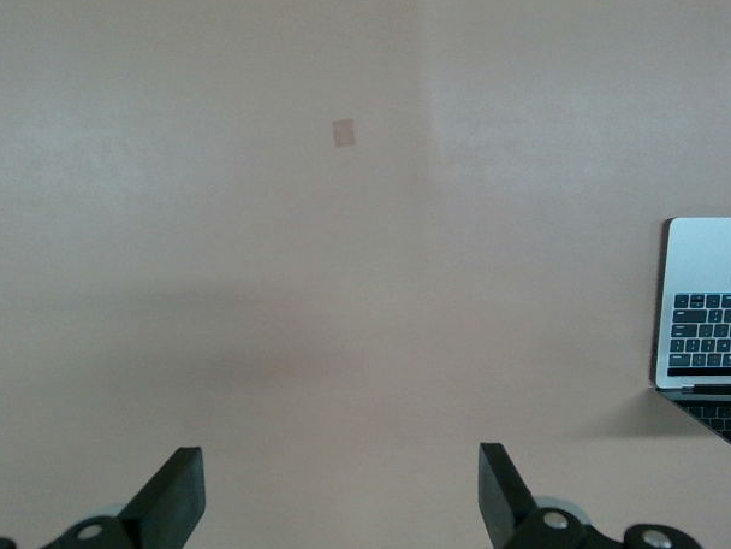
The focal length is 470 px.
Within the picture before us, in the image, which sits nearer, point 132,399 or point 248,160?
point 248,160

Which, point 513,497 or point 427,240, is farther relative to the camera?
point 427,240

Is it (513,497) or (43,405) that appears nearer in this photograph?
(513,497)

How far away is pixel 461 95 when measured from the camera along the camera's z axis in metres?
0.530

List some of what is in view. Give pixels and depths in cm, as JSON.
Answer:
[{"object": "laptop", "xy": [709, 301], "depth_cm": 55.0}]

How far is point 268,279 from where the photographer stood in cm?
56.6

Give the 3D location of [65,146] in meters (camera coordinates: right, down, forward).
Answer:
(-0.353, -0.151, 0.551)

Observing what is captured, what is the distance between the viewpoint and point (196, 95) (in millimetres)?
538

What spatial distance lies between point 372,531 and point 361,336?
266 millimetres

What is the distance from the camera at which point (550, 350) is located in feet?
1.867

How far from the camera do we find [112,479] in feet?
1.999

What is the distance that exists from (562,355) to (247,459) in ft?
1.379

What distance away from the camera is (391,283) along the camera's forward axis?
56.3 cm

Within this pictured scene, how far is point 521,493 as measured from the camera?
0.377 ft

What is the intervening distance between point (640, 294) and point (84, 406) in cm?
70.9

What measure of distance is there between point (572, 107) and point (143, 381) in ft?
2.017

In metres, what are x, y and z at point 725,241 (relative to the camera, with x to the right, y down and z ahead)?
(0.426, -0.039, 0.539)

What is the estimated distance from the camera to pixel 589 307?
0.560 metres
